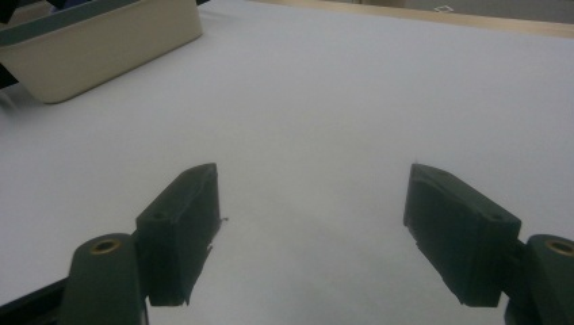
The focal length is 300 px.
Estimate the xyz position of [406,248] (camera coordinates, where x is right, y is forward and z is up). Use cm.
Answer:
(7.0, 17.2, -5.0)

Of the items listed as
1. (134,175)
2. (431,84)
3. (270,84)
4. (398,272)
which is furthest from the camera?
(270,84)

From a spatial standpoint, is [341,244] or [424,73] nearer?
[341,244]

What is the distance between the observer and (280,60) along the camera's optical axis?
1.204ft

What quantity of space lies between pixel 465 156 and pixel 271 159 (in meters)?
0.146

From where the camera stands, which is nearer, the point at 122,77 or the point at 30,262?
the point at 30,262

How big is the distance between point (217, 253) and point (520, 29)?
1.512 ft

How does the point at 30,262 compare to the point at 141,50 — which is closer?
the point at 30,262

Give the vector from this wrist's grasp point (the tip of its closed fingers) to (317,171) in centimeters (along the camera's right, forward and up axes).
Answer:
(1.5, 11.3, 0.0)

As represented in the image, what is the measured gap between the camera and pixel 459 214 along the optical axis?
0.073 m

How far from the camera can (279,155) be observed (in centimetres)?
24.4

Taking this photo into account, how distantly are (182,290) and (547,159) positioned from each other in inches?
9.78

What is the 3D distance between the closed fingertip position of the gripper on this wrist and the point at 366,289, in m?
0.084

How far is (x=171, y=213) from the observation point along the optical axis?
69 mm

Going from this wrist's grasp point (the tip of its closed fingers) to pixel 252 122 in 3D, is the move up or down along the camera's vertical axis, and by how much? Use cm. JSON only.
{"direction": "up", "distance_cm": 4.5}

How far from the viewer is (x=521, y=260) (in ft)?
0.208

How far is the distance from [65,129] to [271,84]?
0.753ft

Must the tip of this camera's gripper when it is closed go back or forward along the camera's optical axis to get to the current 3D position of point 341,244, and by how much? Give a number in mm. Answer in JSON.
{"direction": "forward", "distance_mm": 67}

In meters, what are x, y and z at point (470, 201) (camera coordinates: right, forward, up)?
(0.046, 0.073, -0.010)

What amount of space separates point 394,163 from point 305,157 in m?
0.068

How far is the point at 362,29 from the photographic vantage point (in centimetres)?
40.3

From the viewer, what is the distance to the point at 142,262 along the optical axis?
0.218ft

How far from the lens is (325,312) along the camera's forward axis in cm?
15.3

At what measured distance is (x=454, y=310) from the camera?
145mm

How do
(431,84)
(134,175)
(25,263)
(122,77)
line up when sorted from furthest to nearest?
(122,77) > (431,84) > (134,175) > (25,263)

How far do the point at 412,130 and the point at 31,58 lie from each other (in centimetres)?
40.5

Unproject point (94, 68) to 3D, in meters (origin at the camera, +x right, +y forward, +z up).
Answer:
(-0.243, 0.369, 0.119)
